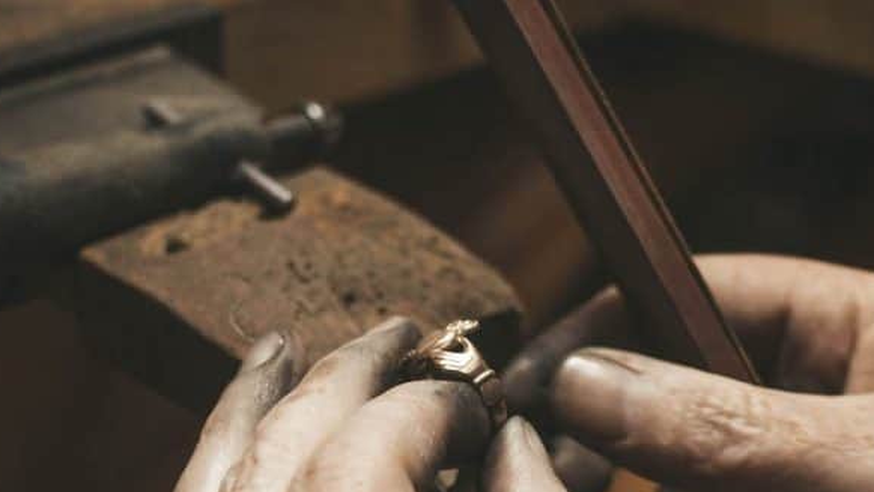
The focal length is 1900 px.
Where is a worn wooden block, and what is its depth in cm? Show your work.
Position in the image: (276, 283)
Edges: (69, 304), (501, 277)
Apparent size = sqrt((501 - 69)^2 + (304 - 277)^2) = 433 px
Real size: about 9.1 cm
Depth = focal length * real size / apparent size = 1900 * 9.1 / 433 = 39.9 cm
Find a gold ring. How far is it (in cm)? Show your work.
Position in the image: (459, 366)
Edges: (424, 339), (506, 403)
Apparent size = sqrt((506 - 424)^2 + (403 - 339)^2) = 104 px
Real size: about 1.9 cm
Depth = focal length * real size / apparent size = 1900 * 1.9 / 104 = 34.7 cm
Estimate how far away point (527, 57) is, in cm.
36.7
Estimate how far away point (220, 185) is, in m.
0.43
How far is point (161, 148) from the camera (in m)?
0.41
